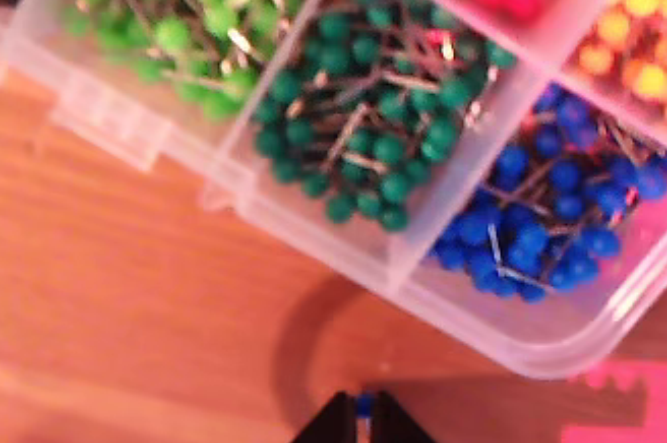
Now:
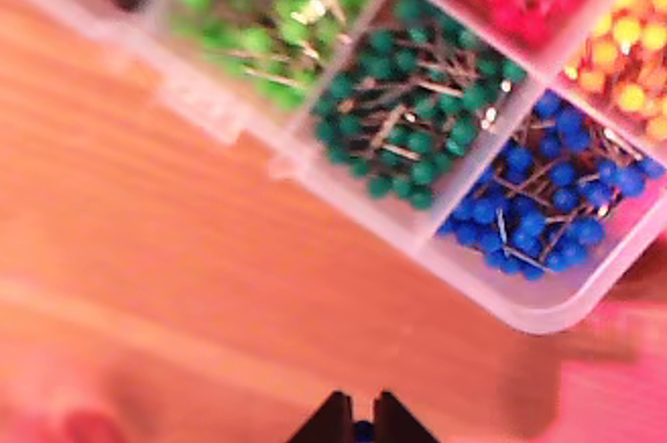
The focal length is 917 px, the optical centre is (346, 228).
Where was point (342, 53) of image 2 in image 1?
[285, 45]
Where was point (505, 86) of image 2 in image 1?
[491, 74]
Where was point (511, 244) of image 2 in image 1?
[505, 263]
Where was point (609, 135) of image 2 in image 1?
[621, 126]
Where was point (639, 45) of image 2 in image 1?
[657, 15]
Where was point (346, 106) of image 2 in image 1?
[294, 110]
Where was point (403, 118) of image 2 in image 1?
[367, 121]
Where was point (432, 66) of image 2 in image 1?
[398, 54]
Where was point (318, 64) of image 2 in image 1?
[254, 60]
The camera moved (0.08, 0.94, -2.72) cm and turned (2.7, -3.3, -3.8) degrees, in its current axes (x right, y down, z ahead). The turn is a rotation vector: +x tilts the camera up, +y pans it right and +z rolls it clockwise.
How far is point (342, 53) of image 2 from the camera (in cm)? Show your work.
In image 1: (285, 45)
Lens distortion: small
With the camera's turn undone = (285, 45) rotated by (-2.7, 3.3, 3.8) degrees = (349, 88)
Disparity in y = 88 - 53 = 35 px
Pixels from centre = 88 - 228 = -140 px
Depth = (focal length · move down - pixels from centre · move ahead) / disparity = (917 · 0.94 - (-140) · (-2.72)) / 35 = (861.98 - 380.8) / 35 = 481.18 / 35 = 13.7 cm
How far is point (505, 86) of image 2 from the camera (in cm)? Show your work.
In image 1: (491, 74)
Lens distortion: small
With the camera's turn undone = (491, 74) rotated by (-2.7, 3.3, 3.8) degrees = (553, 128)
Disparity in x = 553 - 505 = 48 px
Pixels from centre = 553 - 346 = 207 px
Depth = (focal length · move right - pixels from centre · move ahead) / disparity = (917 · 0.08 - 207 · (-2.72)) / 48 = (73.36 - (-563.04)) / 48 = 636.4 / 48 = 13.3 cm
